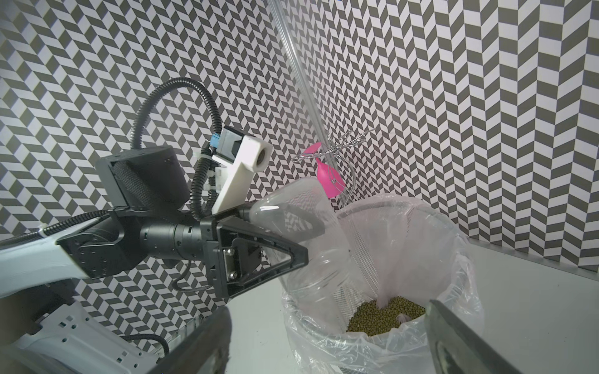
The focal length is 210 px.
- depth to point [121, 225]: 9.1 inches.
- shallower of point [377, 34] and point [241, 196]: Point [241, 196].
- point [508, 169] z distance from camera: 16.4 inches.
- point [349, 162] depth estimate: 32.9 inches.
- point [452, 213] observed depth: 22.3 inches.
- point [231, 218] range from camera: 8.1 inches.
